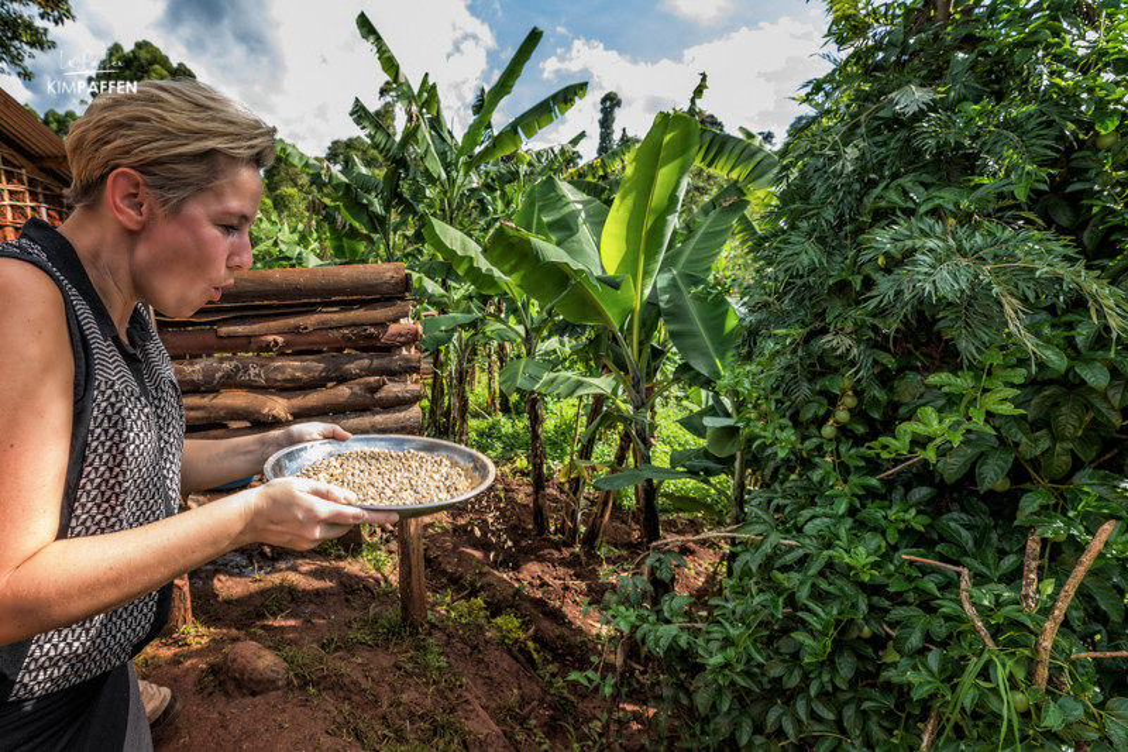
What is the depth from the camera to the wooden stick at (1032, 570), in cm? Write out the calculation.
Edge pixels: (1034, 528), (1027, 611)
True size parallel to the image plane ≈ 16.0 cm
Size in the image = √((1034 - 1027)² + (611 - 528)²) = 83 px
Focal length ≈ 500 px
Distance = focal length · true size / size in the image = 500 · 16.0 / 83 = 96.4 cm
